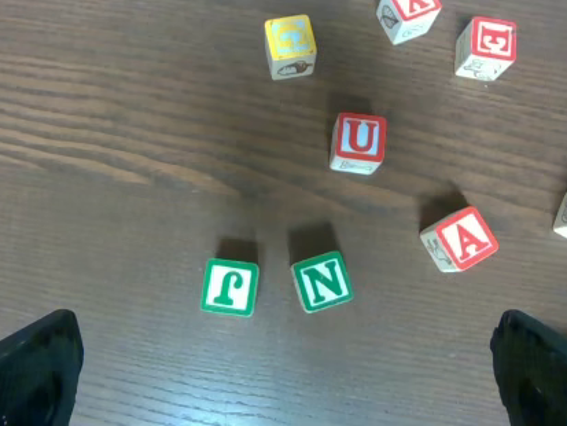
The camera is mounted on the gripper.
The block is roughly 0.040 metres across.
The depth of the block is 0.265 metres.
